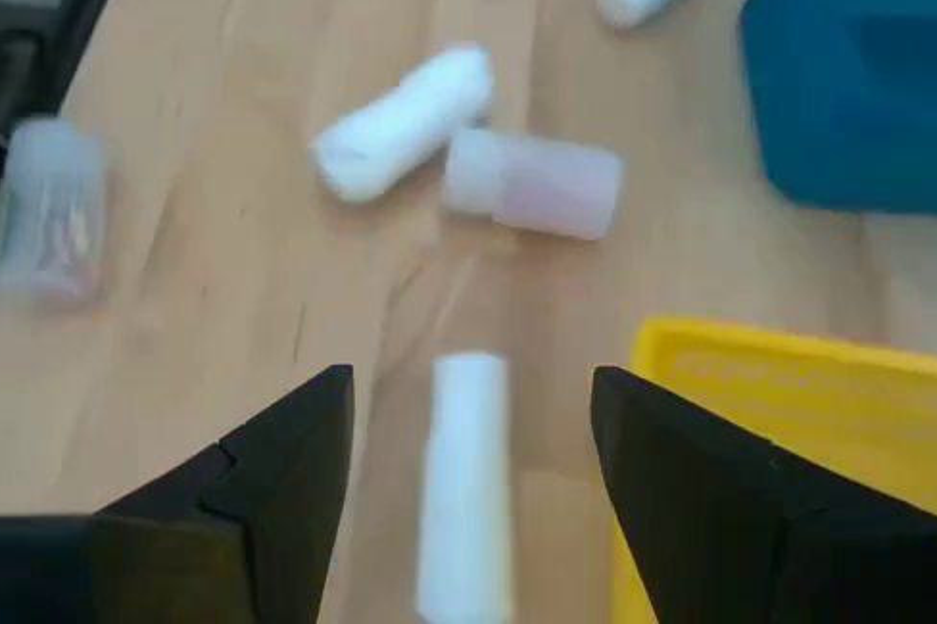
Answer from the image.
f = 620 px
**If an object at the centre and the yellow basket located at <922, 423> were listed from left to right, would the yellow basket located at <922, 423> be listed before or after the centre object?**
after

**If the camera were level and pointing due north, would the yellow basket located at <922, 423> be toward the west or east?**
east

